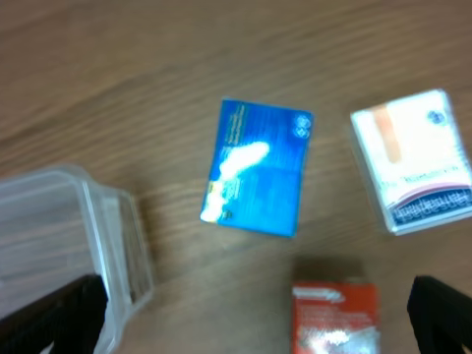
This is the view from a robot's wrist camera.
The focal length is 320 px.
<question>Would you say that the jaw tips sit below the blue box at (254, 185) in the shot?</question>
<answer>yes</answer>
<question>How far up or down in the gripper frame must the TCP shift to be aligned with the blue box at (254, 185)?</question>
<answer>down by 2 inches</answer>
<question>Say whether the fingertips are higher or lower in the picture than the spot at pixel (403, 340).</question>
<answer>higher</answer>
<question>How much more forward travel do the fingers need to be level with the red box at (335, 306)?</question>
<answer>5 inches</answer>
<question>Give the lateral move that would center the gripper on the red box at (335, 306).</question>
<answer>right by 3 inches</answer>
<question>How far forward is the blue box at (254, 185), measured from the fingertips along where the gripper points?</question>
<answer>7 inches</answer>
